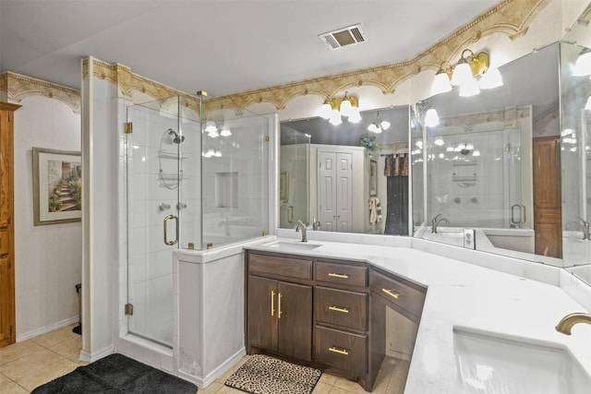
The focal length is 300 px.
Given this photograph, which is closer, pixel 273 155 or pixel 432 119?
pixel 432 119

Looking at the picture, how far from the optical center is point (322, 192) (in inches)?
111

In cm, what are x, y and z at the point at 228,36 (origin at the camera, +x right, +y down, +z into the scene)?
(-47, -112, 211)

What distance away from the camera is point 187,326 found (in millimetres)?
2152

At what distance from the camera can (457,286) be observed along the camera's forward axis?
4.65 ft

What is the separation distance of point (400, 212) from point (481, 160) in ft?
2.56

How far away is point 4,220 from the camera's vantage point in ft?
8.48

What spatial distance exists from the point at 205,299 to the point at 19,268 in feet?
6.40

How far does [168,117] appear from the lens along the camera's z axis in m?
2.61

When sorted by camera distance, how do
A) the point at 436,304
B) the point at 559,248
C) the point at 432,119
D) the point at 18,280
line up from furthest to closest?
the point at 18,280 > the point at 432,119 > the point at 559,248 > the point at 436,304

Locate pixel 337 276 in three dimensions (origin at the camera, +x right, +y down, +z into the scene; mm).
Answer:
(298, 564, 2145)

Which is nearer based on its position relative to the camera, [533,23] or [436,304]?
[436,304]

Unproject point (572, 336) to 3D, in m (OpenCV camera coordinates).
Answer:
(0.81, 0.41, 0.88)

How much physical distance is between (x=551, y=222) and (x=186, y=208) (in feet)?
7.72

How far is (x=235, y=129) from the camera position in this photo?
2725mm

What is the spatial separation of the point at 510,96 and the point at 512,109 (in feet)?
0.25

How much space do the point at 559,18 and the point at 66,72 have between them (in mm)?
3501

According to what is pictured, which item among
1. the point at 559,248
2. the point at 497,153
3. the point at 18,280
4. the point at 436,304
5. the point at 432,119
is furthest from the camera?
the point at 18,280

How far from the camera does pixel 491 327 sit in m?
0.94

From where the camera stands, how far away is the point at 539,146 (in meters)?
1.53

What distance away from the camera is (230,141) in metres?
2.65

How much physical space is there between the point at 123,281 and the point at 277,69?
7.40 feet

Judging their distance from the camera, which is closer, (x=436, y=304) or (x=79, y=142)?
(x=436, y=304)
